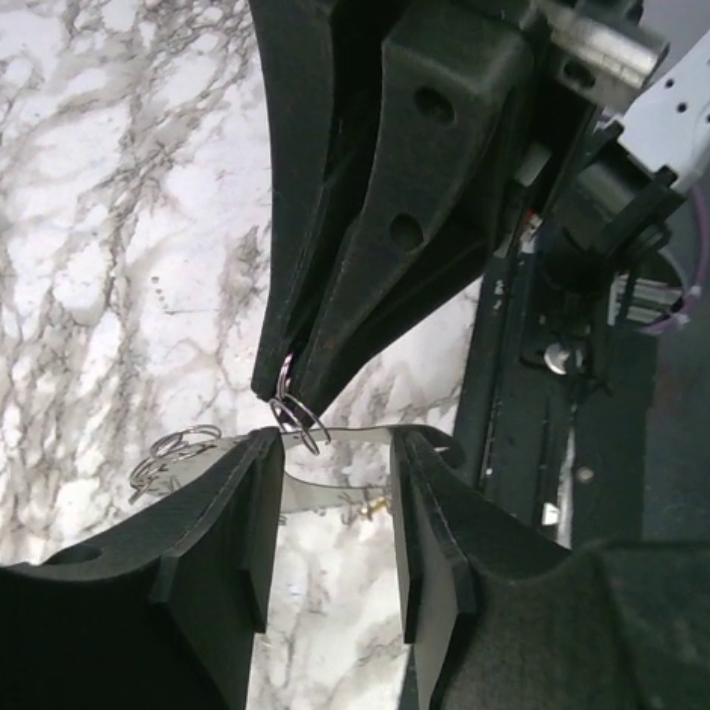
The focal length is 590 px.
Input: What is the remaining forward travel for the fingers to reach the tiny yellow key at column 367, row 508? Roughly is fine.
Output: 5 in in the pointing direction.
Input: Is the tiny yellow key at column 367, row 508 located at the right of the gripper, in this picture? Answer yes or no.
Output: Yes
